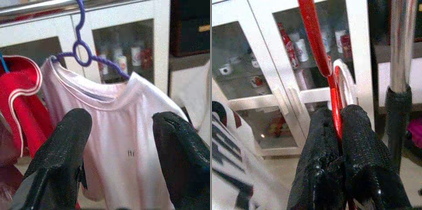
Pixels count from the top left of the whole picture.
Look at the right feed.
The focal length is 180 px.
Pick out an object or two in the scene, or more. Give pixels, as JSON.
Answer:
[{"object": "red hanger", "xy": [317, 48]}]

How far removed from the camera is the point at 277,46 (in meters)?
0.71

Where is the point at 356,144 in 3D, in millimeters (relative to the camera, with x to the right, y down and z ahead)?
(14, 14, 62)

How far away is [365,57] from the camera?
0.65m

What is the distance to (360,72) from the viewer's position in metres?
0.70

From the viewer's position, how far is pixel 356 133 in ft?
0.22

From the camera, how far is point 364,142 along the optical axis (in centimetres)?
6.2

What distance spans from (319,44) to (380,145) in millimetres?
42

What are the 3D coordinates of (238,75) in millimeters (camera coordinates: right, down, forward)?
(-375, -144, 871)

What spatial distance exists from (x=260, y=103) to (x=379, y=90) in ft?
1.97

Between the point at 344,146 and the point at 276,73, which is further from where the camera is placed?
the point at 276,73

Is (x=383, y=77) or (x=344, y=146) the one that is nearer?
(x=344, y=146)

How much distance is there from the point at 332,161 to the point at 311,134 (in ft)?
0.05

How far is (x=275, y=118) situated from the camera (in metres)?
1.01

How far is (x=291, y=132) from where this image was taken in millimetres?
1054

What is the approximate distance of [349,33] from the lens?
634 millimetres

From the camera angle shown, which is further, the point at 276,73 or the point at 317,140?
the point at 276,73

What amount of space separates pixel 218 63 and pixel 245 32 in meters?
0.26
